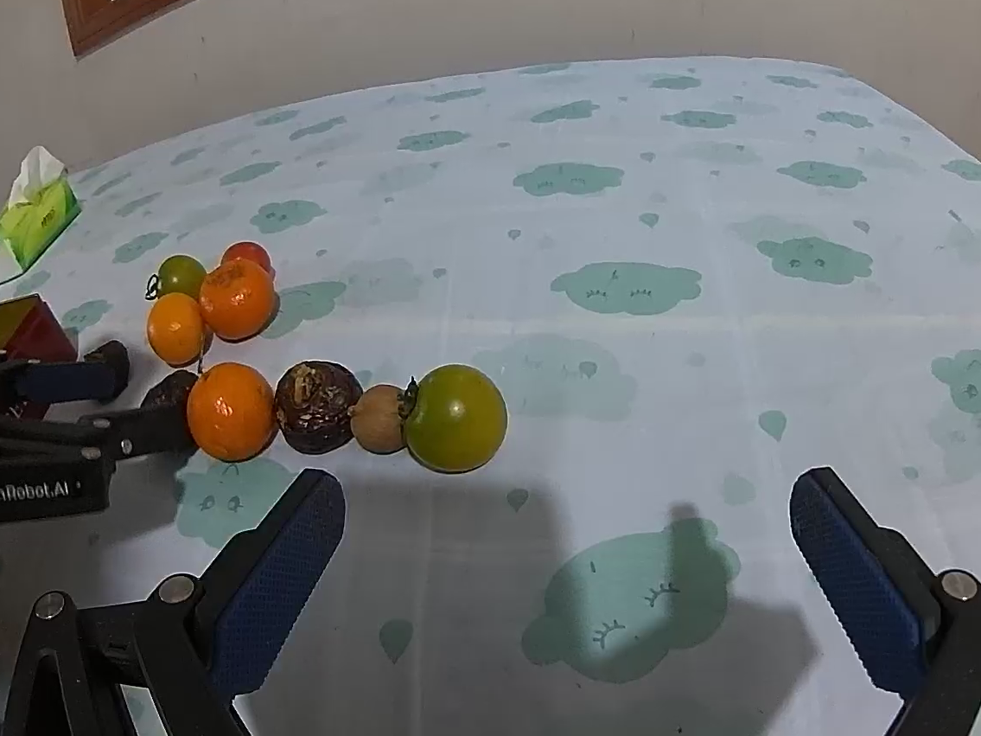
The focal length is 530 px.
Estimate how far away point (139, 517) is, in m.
0.160
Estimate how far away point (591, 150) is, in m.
0.383
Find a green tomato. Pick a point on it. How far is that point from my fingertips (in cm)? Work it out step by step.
Where the fingertips would meet: at (572, 465), depth ≈ 12.9 cm
Green tomato: at (458, 419), depth ≈ 16.5 cm
Ahead = object depth − fingertip depth = 16.5 − 12.9 = 3.6 cm
Right of the fingertips ≈ -3.6 cm
Down from the fingertips ≈ -0.4 cm
Straight-line distance = √(ahead² + right² + down²) = √(3.6² + (-3.6)² + (-0.4)²) = 5.1 cm
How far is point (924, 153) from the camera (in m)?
0.386
